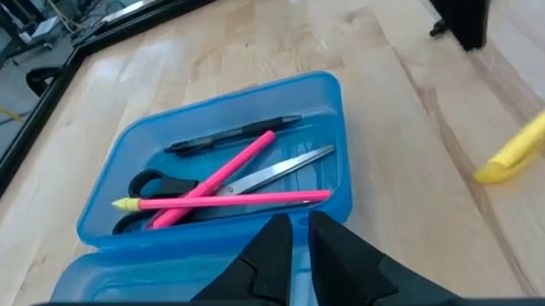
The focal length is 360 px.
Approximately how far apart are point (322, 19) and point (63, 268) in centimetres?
38.5

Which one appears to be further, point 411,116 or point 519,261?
point 411,116

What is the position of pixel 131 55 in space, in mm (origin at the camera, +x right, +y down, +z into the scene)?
(-237, -163, 590)

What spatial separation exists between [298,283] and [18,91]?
4013 millimetres

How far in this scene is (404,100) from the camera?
0.296 meters

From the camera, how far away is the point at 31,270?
0.325 m

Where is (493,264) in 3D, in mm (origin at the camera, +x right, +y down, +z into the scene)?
(119, 60, 192)

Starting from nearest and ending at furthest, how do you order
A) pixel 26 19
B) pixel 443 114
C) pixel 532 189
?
pixel 532 189 < pixel 443 114 < pixel 26 19

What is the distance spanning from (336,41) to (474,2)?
0.207 meters

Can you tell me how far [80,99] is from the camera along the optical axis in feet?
1.793

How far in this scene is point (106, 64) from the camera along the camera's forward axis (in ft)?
1.992

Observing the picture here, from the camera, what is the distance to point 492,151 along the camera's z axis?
0.237 meters

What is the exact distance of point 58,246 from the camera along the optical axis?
0.333 m

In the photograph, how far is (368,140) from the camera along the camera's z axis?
0.281 m

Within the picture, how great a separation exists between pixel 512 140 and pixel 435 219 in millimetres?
73

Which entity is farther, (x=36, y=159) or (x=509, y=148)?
(x=36, y=159)

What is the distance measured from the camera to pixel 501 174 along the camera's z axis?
22.4 cm

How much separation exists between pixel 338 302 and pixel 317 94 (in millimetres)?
246

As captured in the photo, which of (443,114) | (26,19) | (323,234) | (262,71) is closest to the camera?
(323,234)

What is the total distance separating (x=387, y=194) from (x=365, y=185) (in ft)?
0.057

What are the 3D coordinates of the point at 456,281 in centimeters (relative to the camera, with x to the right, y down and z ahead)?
(10.0, 7.0, 19.4)

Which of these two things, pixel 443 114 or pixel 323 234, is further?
pixel 443 114

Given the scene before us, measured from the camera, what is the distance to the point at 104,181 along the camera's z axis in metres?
0.307
